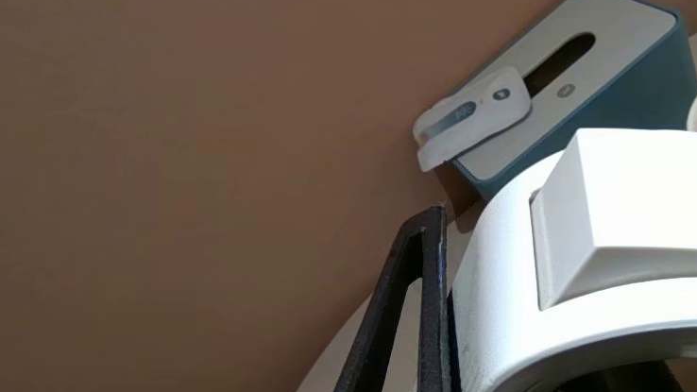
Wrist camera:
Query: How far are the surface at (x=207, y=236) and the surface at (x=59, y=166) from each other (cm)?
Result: Around 10.4 cm.
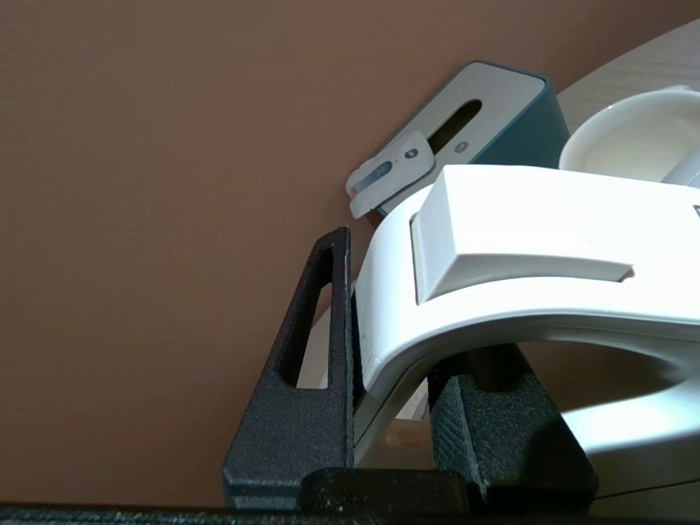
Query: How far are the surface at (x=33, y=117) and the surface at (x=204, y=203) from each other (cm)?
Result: Around 14.0 cm.
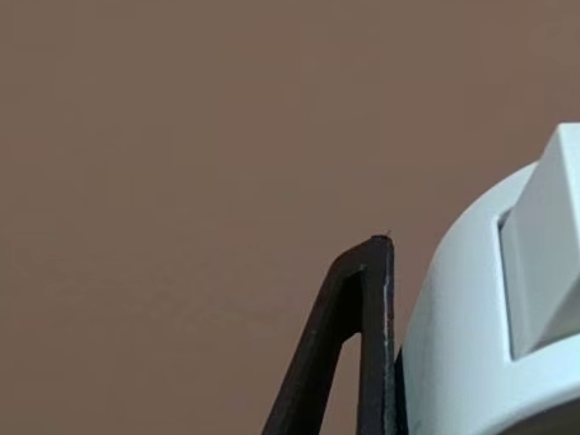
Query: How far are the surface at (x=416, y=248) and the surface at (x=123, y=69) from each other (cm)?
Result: Around 15.7 cm.
